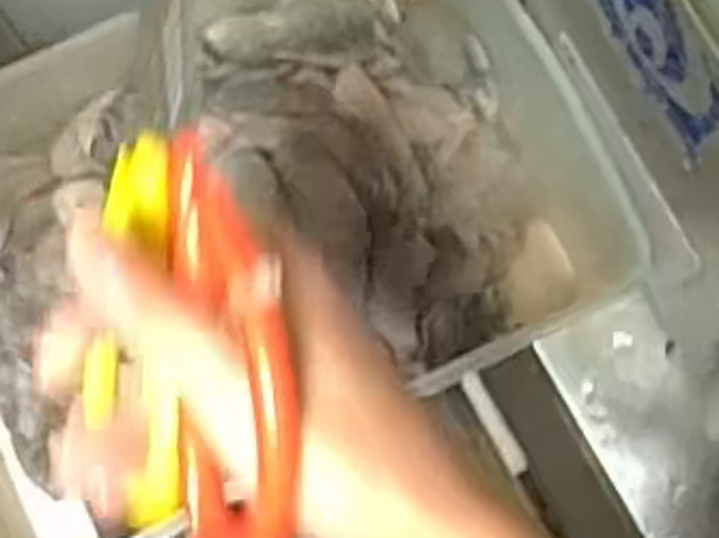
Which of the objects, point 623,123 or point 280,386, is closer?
point 280,386

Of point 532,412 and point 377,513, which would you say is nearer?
point 377,513

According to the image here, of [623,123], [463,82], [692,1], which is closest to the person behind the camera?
[692,1]

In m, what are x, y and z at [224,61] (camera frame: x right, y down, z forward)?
(-0.071, -0.110, 0.660)

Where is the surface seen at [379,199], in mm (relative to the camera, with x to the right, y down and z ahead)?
(9, -32, 581)

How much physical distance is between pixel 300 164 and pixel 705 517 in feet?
0.942

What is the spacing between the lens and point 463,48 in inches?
25.89

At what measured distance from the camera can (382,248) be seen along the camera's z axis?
23.44 inches

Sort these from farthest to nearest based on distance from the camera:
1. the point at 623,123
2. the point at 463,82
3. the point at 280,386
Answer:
the point at 463,82
the point at 623,123
the point at 280,386

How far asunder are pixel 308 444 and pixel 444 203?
0.333 meters

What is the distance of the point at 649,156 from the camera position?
0.558 meters

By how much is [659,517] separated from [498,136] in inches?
8.63

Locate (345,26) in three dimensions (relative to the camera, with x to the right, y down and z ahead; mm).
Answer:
(-7, -127, 653)

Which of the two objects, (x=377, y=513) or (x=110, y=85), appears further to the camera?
(x=110, y=85)

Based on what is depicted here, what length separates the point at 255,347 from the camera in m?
0.317

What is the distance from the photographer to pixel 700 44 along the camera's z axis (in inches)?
17.85

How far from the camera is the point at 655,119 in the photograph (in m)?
0.530

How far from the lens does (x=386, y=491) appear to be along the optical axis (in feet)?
1.096

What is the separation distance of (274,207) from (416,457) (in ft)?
0.794

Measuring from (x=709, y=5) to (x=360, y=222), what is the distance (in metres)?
0.195

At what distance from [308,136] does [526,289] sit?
0.166 meters

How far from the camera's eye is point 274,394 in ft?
1.043

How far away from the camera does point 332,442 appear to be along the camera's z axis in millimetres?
334
